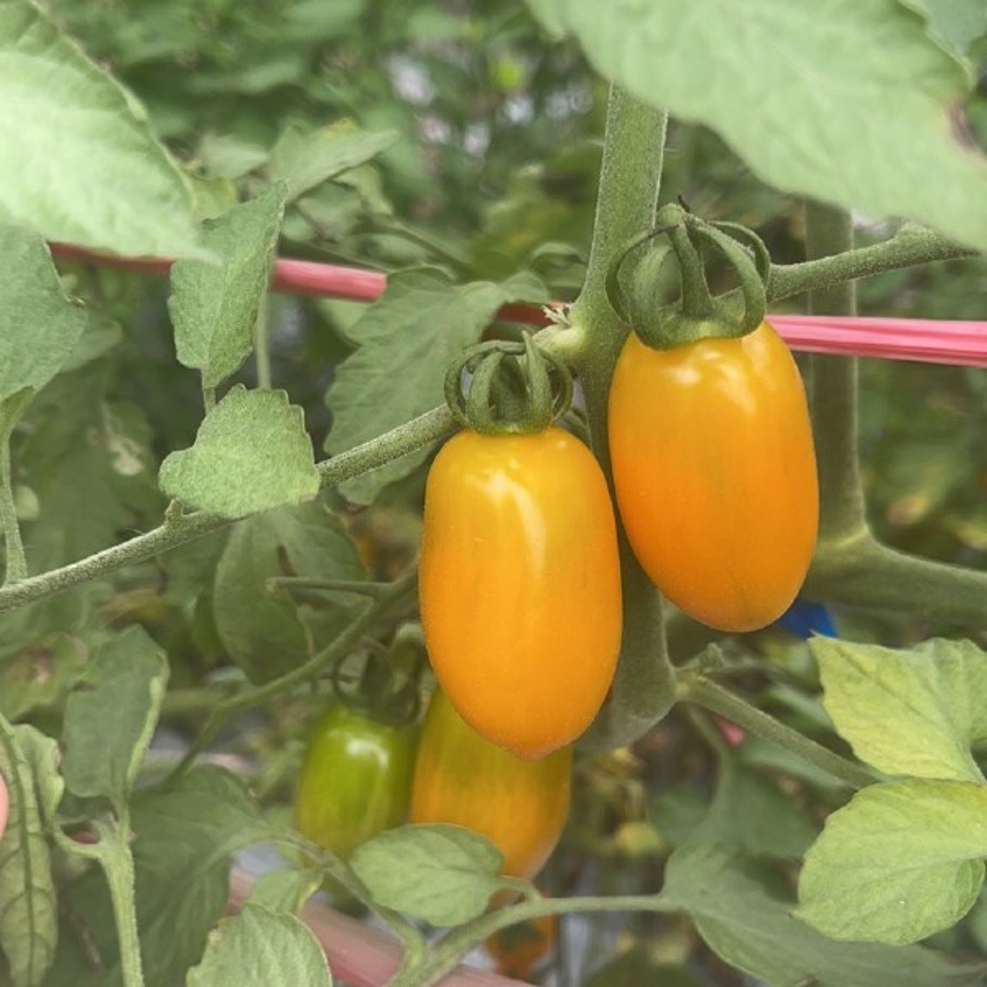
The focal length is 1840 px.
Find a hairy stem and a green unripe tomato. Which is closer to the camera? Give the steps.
Hairy stem: pixel (596, 374), depth ≈ 24.5 cm
Green unripe tomato: pixel (354, 780), depth ≈ 30.6 cm
Compare the depths: 24.5 < 30.6
Closer to the camera: hairy stem
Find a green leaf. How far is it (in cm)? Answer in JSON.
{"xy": [410, 359], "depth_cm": 27.4}
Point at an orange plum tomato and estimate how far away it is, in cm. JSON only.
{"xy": [522, 584], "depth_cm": 23.4}
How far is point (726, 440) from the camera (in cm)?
22.8
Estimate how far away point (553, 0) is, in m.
0.177
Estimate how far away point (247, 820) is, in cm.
28.8
